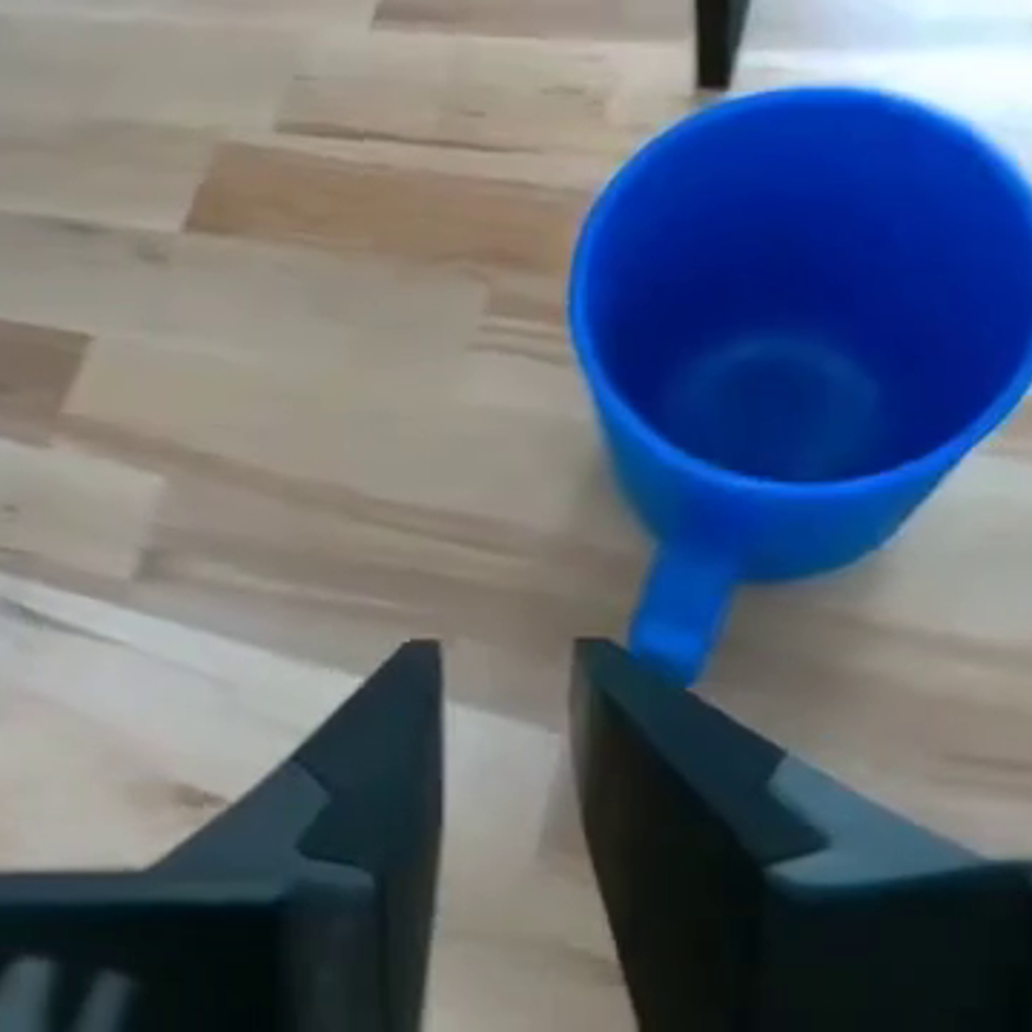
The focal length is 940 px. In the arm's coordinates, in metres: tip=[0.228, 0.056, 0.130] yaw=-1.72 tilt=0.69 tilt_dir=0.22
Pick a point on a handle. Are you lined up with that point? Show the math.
Handle: at (675, 609)
Spot straight below the gripper: (630, 742)
Offset right in the picture ≈ 0.016 m
Offset up in the picture ≈ 0.022 m
Picture right, in the arm's axes = (cos(yaw), sin(yaw)) = (cos(-1.72), sin(-1.72)) = (-0.149, -0.989)
Picture up, in the arm's axes = (-sin(yaw), cos(yaw)) = (0.989, -0.149)
Move = offset right × picture right + offset up × picture up = 0.016 × (-0.149, -0.989) + 0.022 × (0.989, -0.149) = (0.019, -0.019) m
Target = tip + move = (0.228, 0.056) + (0.019, -0.019) = (0.247, 0.037) m
Length of the move = √(0.019² + (-0.019)²) = 0.027 m
Lined up (within 0.02 m)? 0.027 ≥ 0.02, so no
